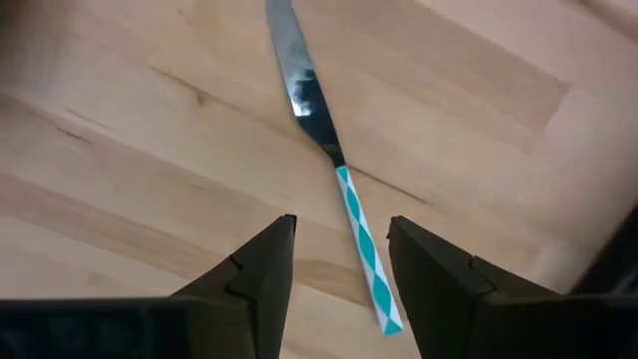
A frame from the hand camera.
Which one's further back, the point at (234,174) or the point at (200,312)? The point at (234,174)
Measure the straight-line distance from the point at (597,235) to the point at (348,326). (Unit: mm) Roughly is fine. Around 178mm
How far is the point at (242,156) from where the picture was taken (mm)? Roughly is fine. Around 189mm
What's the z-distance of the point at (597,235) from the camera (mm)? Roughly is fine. Around 214mm
